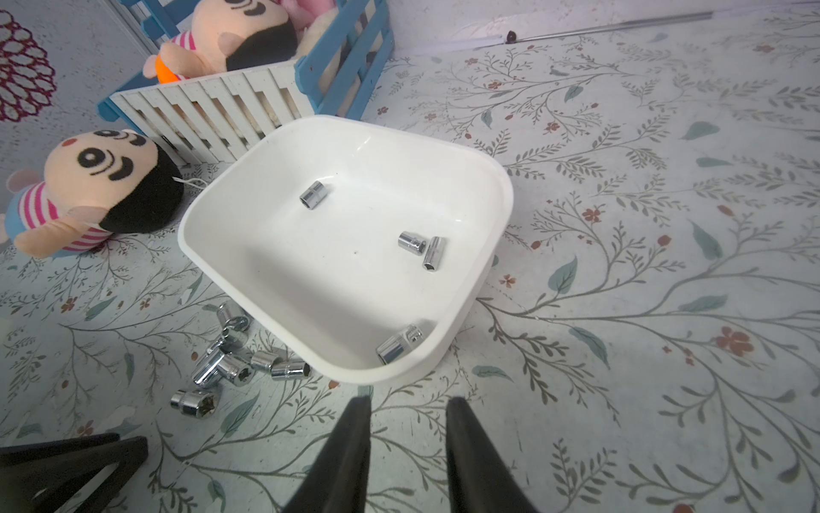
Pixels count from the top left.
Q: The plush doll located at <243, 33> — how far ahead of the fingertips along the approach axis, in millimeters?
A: 314 millimeters
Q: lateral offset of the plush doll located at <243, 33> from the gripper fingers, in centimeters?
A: left: 18.0 centimeters
